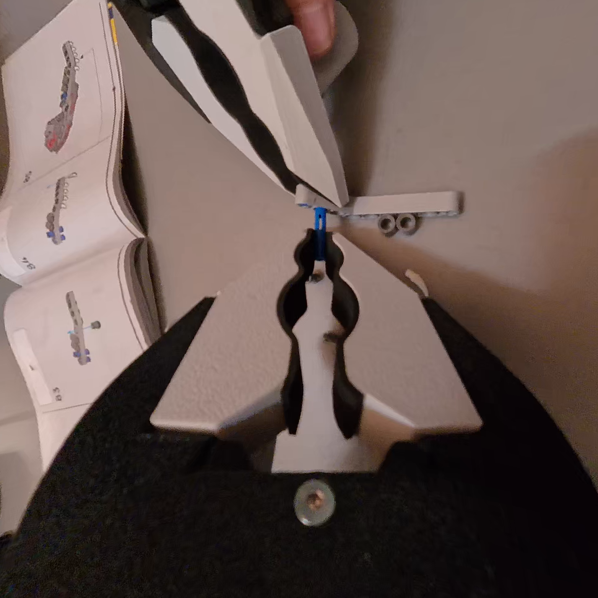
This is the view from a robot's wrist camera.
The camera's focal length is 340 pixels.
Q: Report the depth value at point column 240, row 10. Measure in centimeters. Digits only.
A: 9.3
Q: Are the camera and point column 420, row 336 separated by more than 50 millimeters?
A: Yes.
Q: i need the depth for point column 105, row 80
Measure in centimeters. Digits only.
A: 22.3
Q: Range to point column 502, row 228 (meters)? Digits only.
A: 0.125
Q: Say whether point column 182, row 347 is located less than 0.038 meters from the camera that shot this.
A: No.
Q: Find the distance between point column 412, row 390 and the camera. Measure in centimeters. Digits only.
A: 7.2
